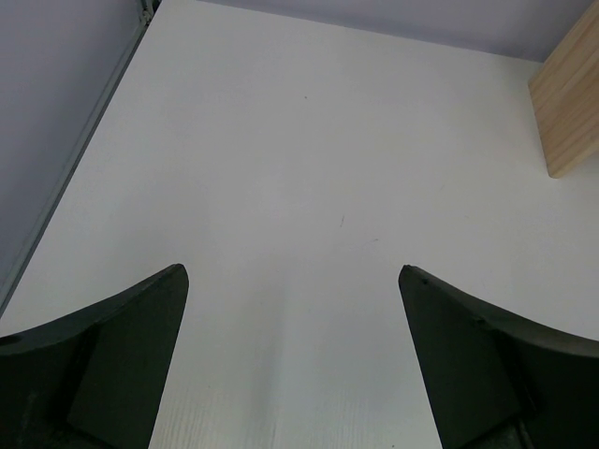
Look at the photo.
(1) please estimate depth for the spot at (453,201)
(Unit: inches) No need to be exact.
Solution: 19 inches
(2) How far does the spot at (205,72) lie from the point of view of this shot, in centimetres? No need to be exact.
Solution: 54 centimetres
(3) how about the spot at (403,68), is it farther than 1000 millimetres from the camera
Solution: no
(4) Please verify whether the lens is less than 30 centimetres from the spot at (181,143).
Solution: no
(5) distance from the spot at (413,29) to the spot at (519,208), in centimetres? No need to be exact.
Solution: 37 centimetres
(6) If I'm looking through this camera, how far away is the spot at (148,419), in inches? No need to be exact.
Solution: 4 inches
